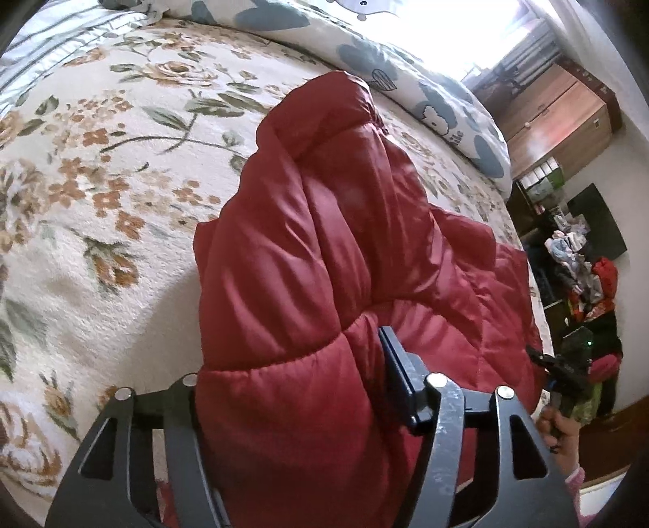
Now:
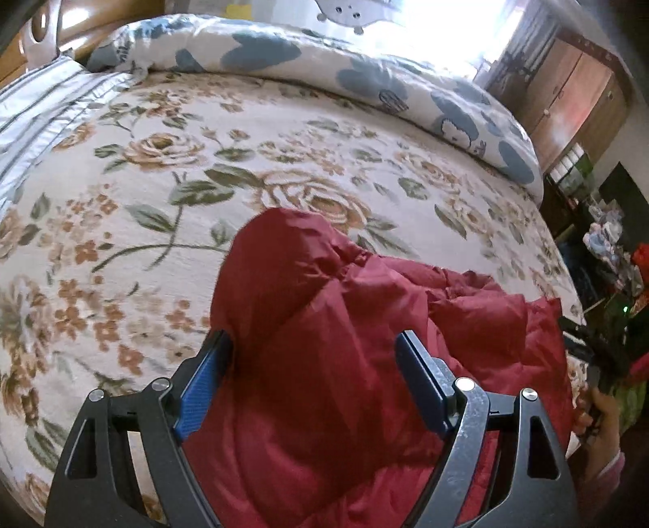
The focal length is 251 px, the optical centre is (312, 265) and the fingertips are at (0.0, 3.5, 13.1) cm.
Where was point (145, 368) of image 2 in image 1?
[145, 233]
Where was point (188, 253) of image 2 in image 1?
[200, 147]
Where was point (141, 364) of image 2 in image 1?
[141, 229]
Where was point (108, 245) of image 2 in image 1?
[120, 133]
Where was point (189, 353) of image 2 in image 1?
[193, 223]
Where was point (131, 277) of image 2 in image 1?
[141, 158]
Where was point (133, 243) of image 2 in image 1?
[147, 133]
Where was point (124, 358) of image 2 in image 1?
[123, 223]
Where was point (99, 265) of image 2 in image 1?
[108, 147]
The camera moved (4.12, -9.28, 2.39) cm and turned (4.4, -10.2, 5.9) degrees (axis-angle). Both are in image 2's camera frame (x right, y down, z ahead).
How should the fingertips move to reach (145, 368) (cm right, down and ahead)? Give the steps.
In image 1: (145, 233)
Lens distortion: too large to triangulate
Depth: about 17.7 cm
Right of the camera: about -15.1 cm
Down from the camera: about 9.3 cm
From the fingertips = (right, down, depth) - fingertips = (-15.1, 9.3, 17.7) - (0.0, 3.5, 13.1) = (-15.1, 5.8, 4.6) cm
Would closing now pinch that exact spot? no
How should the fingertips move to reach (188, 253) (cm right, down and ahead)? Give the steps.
In image 1: (200, 147)
Lens distortion: too large to triangulate
Depth: about 25.5 cm
Right of the camera: about -13.7 cm
Down from the camera: about -1.4 cm
From the fingertips = (right, down, depth) - fingertips = (-13.7, -1.4, 25.5) - (0.0, 3.5, 13.1) = (-13.7, -4.9, 12.4) cm
Would closing now pinch that exact spot? no
